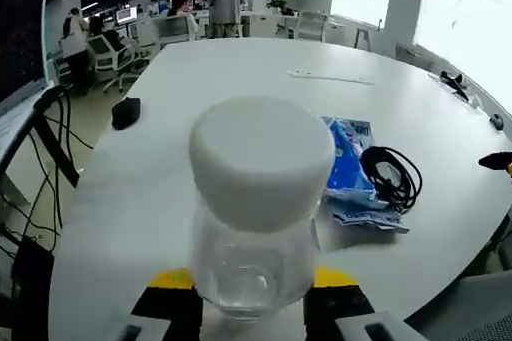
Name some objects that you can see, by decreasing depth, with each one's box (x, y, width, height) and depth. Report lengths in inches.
1. gray mesh office chair: [294, 11, 35, 31]; 99.3 in
2. gray mesh office chair: [152, 15, 43, 35]; 75.2 in
3. gray mesh office chair: [88, 35, 52, 57]; 72.3 in
4. black computer mouse: [112, 98, 29, 32]; 13.2 in
5. coiled black cable: [360, 146, 63, 67]; 9.2 in
6. blue plastic packet: [322, 117, 65, 92]; 9.1 in

